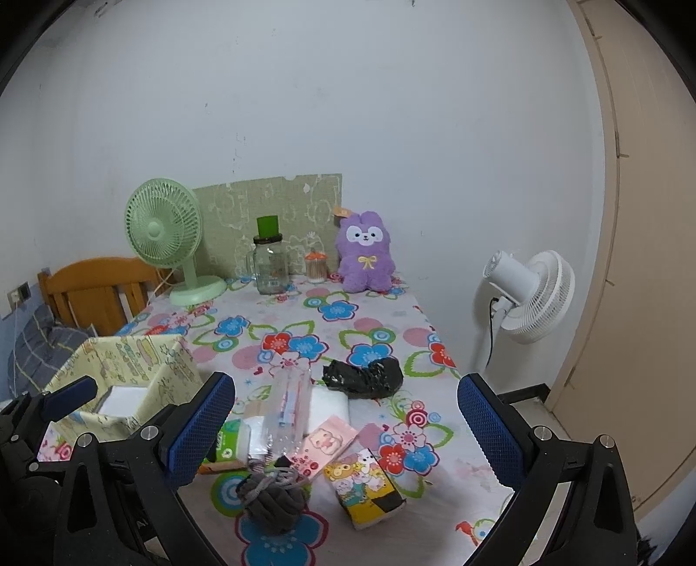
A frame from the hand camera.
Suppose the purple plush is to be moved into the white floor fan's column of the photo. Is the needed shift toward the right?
yes

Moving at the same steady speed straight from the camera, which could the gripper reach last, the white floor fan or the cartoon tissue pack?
the white floor fan

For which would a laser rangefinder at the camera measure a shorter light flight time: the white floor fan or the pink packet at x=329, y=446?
the pink packet

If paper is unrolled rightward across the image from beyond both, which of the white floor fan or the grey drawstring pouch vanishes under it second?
the white floor fan

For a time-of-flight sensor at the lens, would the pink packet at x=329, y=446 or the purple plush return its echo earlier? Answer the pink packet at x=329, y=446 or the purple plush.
the pink packet

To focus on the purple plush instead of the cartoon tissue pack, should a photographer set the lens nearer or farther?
farther

